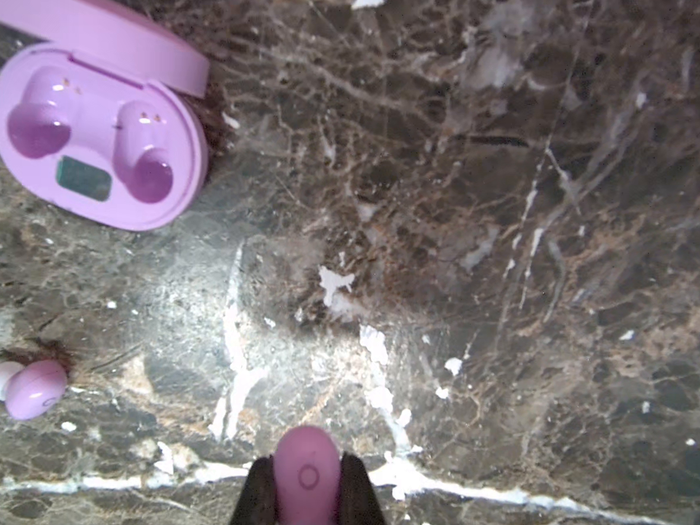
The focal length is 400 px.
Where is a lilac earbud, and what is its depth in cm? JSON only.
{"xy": [31, 387], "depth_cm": 13.5}
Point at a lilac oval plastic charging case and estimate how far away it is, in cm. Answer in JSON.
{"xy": [99, 139], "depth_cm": 10.9}
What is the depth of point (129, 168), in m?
0.112
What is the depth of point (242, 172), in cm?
12.6
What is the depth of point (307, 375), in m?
0.142
